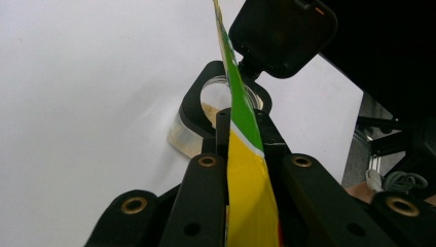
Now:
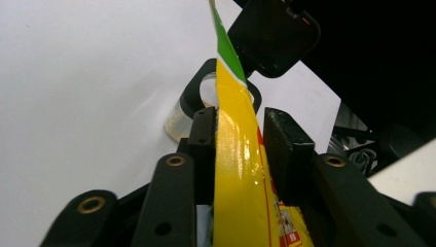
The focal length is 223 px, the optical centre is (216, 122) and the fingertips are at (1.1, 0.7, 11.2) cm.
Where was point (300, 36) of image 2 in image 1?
[314, 29]
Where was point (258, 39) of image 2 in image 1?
[265, 34]
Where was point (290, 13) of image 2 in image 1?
[300, 4]
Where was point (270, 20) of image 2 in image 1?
[278, 12]
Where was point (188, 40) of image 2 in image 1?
[190, 40]
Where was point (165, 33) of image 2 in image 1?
[164, 34]
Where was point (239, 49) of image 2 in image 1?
[244, 49]
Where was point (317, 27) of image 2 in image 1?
[333, 17]
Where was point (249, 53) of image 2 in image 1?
[255, 51]
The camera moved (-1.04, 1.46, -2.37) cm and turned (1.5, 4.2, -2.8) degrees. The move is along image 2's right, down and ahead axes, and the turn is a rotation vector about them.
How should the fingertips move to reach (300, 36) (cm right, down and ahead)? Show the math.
Match in image 1: (314, 29)
Lens distortion: small
Corrected for the turn = (314, 29) rotated by (-1.5, -4.2, 2.8) degrees = (298, 43)
Parallax in y = 43 − 36 = 7 px, too small to triangulate
Estimated depth ≈ 20.4 cm
Right of the camera = (x − centre x) × depth ÷ focal length = (300 − 216) × 20.4 ÷ 223 = 7.7 cm
Down from the camera = (y − centre y) × depth ÷ focal length = (36 − 122) × 20.4 ÷ 223 = -7.9 cm
From the fingertips = (right, down, depth) − fingertips = (7.7, -7.9, 20.4) − (1.1, 0.7, 11.2) = (6.6, -8.6, 9.2) cm
Between the fingers? no
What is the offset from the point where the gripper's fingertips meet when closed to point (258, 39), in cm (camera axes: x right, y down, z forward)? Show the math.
Match in image 1: (265, 34)
Lens distortion: small
Corrected for the turn = (265, 34) rotated by (-1.5, -4.2, 2.8) degrees = (252, 44)
Parallax in x = 252 − 258 = -6 px, too small to triangulate
Estimated depth ≈ 21.9 cm
Right of the camera = (x − centre x) × depth ÷ focal length = (258 − 216) × 21.9 ÷ 223 = 4.1 cm
Down from the camera = (y − centre y) × depth ÷ focal length = (39 − 122) × 21.9 ÷ 223 = -8.2 cm
From the fingertips = (right, down, depth) − fingertips = (4.1, -8.2, 21.9) − (1.1, 0.7, 11.2) = (3.0, -8.9, 10.7) cm
Between the fingers? no
